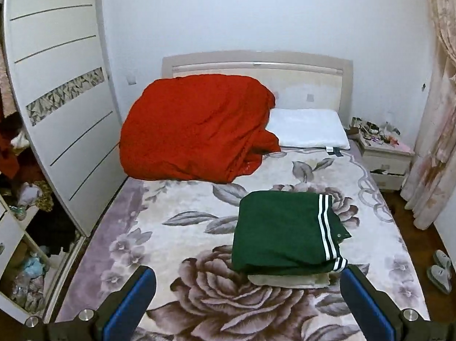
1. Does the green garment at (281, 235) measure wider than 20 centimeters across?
Yes.
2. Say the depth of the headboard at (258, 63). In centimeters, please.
123.8 centimeters.
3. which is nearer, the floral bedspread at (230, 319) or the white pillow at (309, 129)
The floral bedspread.
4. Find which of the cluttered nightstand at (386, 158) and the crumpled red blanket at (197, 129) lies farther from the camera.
The cluttered nightstand.
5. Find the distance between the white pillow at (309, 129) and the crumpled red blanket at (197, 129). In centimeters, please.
66.0 centimeters.
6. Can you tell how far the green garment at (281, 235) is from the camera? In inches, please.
24.5 inches.
